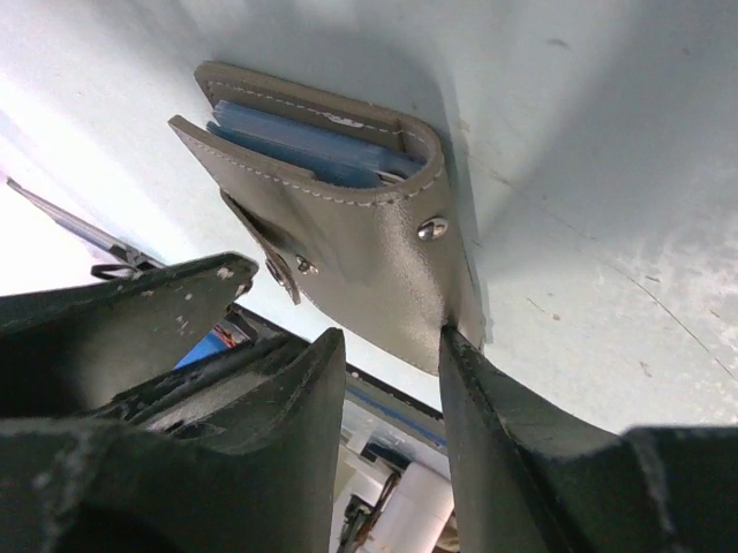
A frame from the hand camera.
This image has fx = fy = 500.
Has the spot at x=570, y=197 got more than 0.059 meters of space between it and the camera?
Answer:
Yes.
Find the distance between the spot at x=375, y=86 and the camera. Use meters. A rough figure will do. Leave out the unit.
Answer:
0.09
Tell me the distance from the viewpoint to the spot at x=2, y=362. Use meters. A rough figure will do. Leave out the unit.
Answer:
0.12
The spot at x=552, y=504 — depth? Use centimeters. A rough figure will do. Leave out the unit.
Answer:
5
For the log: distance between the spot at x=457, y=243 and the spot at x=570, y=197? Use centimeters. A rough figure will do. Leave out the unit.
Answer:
3
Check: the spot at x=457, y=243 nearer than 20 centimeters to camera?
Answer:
Yes.
